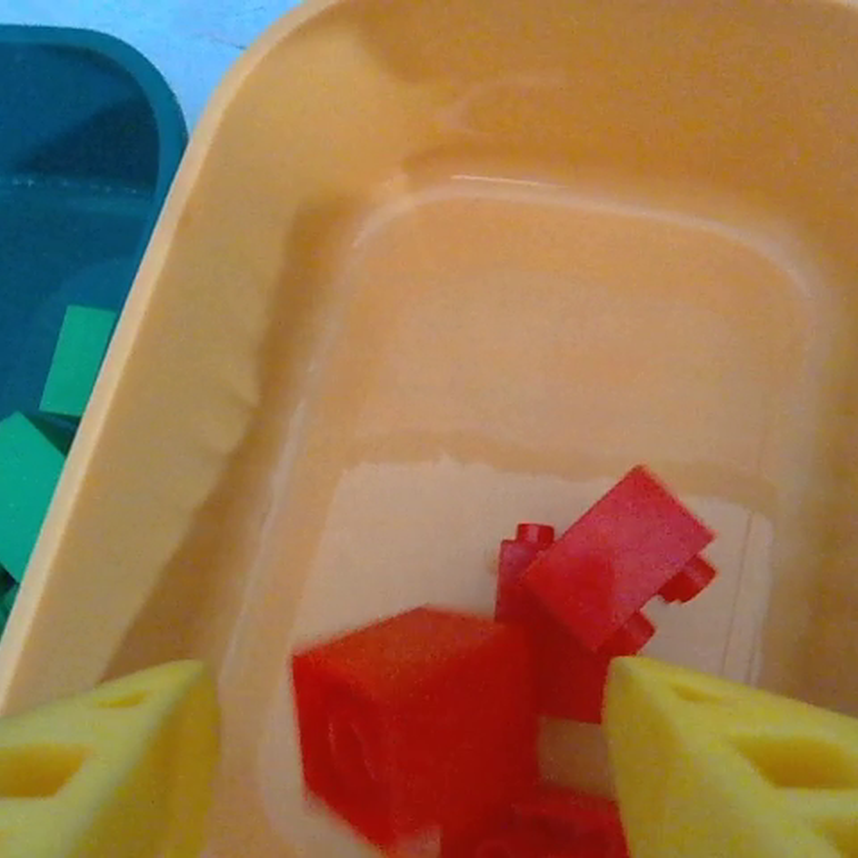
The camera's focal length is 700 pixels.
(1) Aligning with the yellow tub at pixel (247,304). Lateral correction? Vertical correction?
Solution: 4.0 cm to the left, 2.3 cm up
